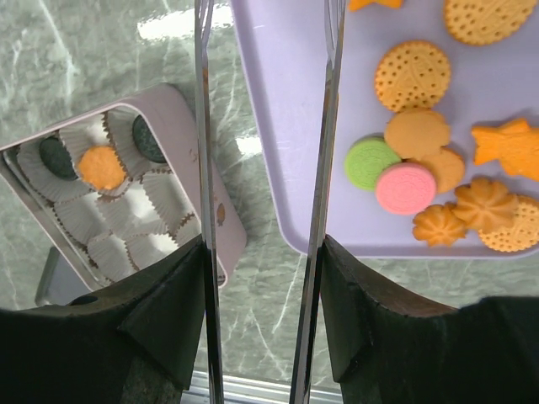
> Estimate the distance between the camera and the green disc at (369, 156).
10.0 in
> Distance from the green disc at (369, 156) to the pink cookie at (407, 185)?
1.4 in
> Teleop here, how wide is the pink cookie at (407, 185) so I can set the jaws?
1.7 in
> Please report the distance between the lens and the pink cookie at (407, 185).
9.9 in
